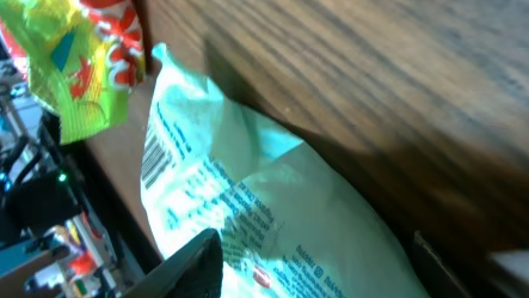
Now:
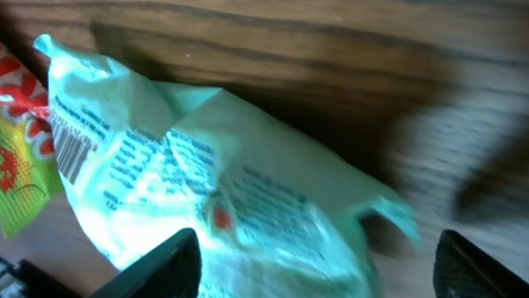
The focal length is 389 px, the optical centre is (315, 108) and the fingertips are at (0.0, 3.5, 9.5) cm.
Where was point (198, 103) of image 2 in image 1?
[277, 152]
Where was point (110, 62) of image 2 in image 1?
[209, 84]
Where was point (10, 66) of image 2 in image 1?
out of view
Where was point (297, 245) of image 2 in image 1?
out of view
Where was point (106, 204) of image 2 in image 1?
[168, 221]
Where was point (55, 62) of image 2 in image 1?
[165, 69]
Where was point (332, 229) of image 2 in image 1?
out of view
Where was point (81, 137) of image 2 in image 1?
[166, 149]
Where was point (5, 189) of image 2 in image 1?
[74, 95]
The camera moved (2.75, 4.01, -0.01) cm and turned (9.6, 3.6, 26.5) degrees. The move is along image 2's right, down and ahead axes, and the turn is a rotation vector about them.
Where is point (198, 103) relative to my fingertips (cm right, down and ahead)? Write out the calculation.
Match in image 1: (277, 152)
Lens distortion: small
Without the rotation = (277, 152) rotated by (-9.6, -3.6, -26.5) degrees = (291, 237)
Parallax in y = 237 - 103 = 134 px
Pixels from centre = 237 - 108 = 129 px
Depth = (focal length * move down - pixels from centre * move ahead) / parallax = (389 * 4.01 - 129 * (-0.01)) / 134 = (1559.89 - (-1.29)) / 134 = 1561.18 / 134 = 11.7 cm
Right of the camera = (x - centre x) * depth / focal length = (198 - 315) * 11.7 / 389 = -3.5 cm
Down from the camera = (y - centre y) * depth / focal length = (103 - 108) * 11.7 / 389 = -0.2 cm
Offset = (right, down, depth) - fingertips = (-3.5, -0.2, 11.7) - (0.0, 3.5, 9.5) = (-3.5, -3.7, 2.2) cm
Between the fingers? no
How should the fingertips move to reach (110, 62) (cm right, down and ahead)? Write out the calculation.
Match in image 1: (209, 84)
Lens distortion: small
Without the rotation = (209, 84) rotated by (-9.6, -3.6, -26.5) degrees = (197, 205)
Parallax in y = 205 - 62 = 143 px
Pixels from centre = 205 - 108 = 97 px
Depth = (focal length * move down - pixels from centre * move ahead) / parallax = (389 * 4.01 - 97 * (-0.01)) / 143 = (1559.89 - (-0.97)) / 143 = 1560.86 / 143 = 10.9 cm
Right of the camera = (x - centre x) * depth / focal length = (110 - 315) * 10.9 / 389 = -5.7 cm
Down from the camera = (y - centre y) * depth / focal length = (62 - 108) * 10.9 / 389 = -1.3 cm
Offset = (right, down, depth) - fingertips = (-5.7, -1.3, 10.9) - (0.0, 3.5, 9.5) = (-5.7, -4.8, 1.4) cm
Between the fingers? no
